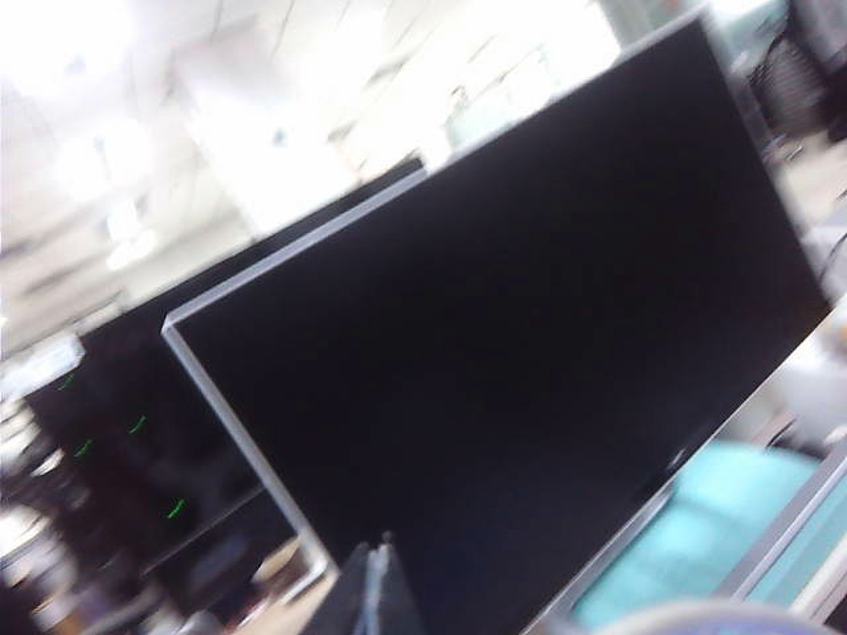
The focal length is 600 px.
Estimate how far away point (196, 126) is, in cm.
413.4
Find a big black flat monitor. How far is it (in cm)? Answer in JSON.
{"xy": [530, 344], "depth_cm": 45.0}
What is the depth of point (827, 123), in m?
3.471
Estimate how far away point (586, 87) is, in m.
0.483
